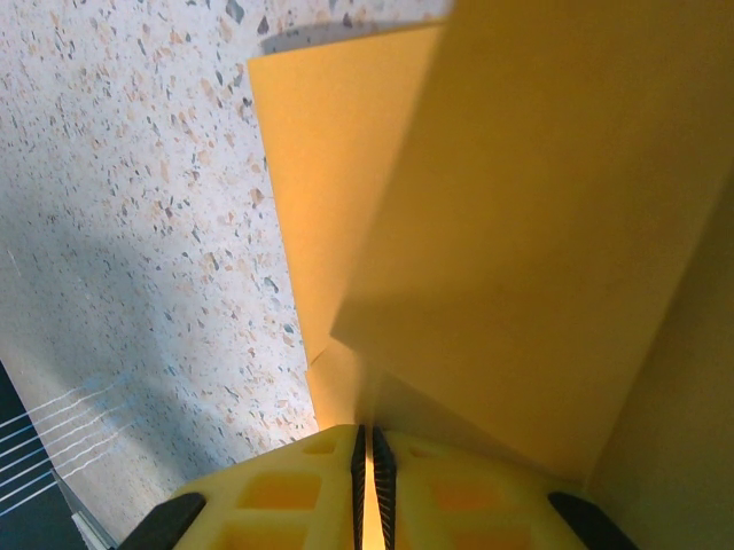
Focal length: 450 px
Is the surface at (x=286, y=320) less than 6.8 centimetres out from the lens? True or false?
false
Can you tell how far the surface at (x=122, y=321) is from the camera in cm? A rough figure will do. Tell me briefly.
Looks like 18 centimetres.
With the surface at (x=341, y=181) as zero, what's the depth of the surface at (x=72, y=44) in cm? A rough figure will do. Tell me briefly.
Around 5 centimetres deeper.
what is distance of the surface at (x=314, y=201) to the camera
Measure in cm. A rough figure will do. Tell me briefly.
I'd say 8 centimetres.
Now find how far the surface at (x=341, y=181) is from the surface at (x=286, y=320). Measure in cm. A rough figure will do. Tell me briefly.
I'd say 4 centimetres.
